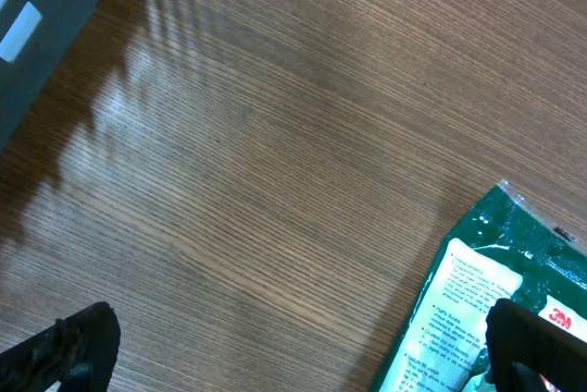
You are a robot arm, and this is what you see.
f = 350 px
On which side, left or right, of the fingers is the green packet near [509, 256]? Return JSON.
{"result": "right"}
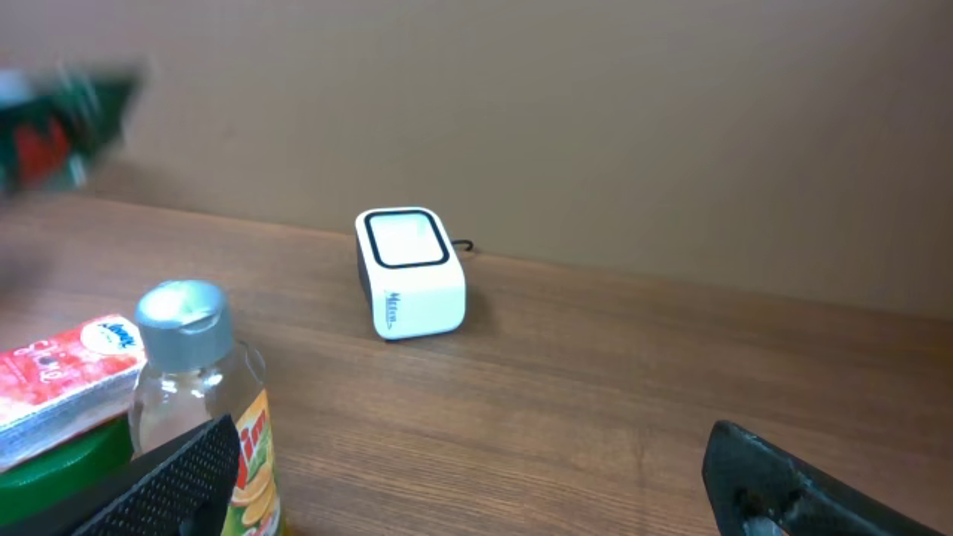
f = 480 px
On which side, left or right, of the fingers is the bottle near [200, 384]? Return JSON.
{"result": "left"}
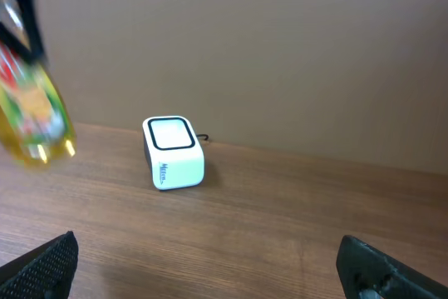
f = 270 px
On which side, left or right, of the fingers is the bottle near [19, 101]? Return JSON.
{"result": "left"}
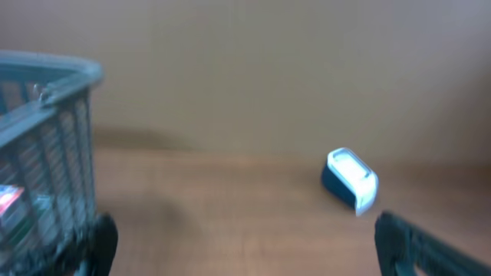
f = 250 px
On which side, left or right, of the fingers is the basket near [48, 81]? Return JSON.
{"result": "left"}
